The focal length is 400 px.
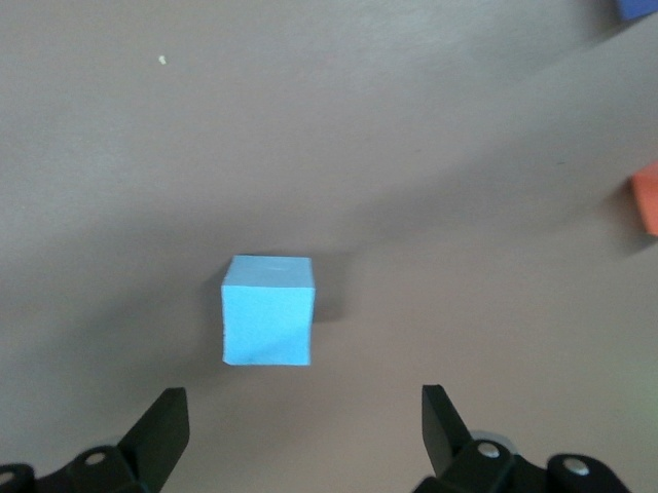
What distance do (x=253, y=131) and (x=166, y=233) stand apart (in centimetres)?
10.1

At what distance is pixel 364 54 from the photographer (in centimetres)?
27.6

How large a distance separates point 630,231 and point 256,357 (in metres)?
0.323

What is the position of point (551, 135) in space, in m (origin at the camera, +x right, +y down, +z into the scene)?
(0.169, -0.087, 0.304)

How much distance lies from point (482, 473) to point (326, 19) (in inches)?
10.78

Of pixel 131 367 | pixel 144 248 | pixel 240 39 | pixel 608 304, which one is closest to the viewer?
pixel 240 39

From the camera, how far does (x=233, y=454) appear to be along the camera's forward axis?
36.6cm

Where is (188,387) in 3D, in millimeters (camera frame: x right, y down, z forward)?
(-123, 120, 341)

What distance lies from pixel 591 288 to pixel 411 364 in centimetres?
17.2

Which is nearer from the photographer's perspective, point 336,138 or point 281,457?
point 336,138

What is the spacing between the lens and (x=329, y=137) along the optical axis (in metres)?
0.290

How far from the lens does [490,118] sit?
0.972 feet

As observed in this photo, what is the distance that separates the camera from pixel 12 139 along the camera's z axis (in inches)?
10.58

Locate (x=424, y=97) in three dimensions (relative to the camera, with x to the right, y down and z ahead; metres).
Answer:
(0.067, -0.110, 0.287)

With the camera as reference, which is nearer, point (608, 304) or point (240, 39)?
point (240, 39)

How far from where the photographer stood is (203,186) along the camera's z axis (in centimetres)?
29.2

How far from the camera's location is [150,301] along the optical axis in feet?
1.028

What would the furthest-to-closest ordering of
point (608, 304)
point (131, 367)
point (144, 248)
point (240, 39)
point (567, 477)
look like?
point (608, 304) → point (131, 367) → point (144, 248) → point (240, 39) → point (567, 477)

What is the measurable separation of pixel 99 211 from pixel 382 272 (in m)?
0.220

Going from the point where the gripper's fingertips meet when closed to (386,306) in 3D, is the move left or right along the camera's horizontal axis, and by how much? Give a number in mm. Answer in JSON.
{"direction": "right", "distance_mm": 57}

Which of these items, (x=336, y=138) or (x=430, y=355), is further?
(x=430, y=355)

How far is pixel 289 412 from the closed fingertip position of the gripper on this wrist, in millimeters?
216

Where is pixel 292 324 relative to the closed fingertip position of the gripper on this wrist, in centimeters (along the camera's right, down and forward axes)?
(-1.5, -1.0, 9.8)

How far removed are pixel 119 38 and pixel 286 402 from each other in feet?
1.012

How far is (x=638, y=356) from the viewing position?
0.375 meters

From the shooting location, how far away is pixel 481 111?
294mm

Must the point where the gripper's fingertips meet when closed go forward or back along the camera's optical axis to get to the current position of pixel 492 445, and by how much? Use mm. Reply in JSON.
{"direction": "back", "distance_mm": 60}
